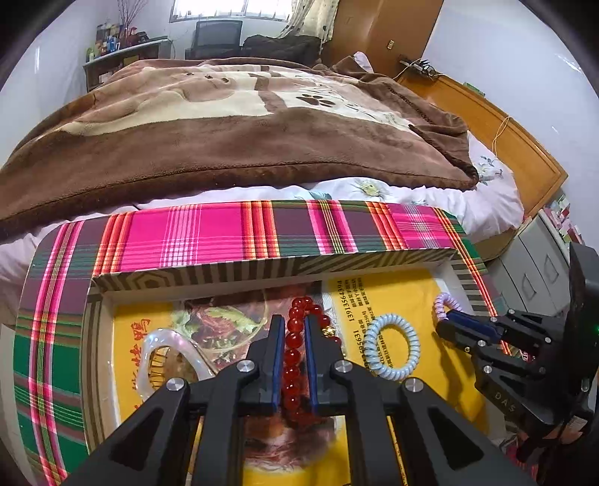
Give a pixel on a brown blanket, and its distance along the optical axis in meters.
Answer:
(224, 142), 0.354 meters

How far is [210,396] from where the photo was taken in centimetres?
6.1

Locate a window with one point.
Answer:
(228, 7)

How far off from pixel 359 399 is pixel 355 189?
340mm

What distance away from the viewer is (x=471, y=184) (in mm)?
562

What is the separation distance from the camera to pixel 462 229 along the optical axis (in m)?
0.30

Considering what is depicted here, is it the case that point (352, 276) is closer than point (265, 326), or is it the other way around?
point (265, 326)

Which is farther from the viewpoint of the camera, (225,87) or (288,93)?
(288,93)

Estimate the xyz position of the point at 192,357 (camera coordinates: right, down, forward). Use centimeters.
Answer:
(-5.2, 4.8, 9.9)

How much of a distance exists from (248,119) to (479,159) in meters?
0.98

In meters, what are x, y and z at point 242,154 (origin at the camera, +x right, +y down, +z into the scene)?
(-0.089, -0.175, 0.343)

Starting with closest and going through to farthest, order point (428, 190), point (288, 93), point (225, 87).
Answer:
point (428, 190) → point (225, 87) → point (288, 93)

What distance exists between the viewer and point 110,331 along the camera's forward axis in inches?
4.78

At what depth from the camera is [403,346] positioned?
0.539 feet

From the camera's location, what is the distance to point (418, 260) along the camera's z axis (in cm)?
20.0

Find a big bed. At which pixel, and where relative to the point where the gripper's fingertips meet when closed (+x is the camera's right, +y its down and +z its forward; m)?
(431, 197), offset (0.289, -0.172, 0.291)

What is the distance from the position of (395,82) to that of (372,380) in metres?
1.63

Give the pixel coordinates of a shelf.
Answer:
[123,51]

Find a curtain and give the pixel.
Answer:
(310, 18)

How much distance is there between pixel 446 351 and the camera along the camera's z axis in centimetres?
16.9

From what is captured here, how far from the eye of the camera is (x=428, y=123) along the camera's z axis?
822mm

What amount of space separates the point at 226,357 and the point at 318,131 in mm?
508
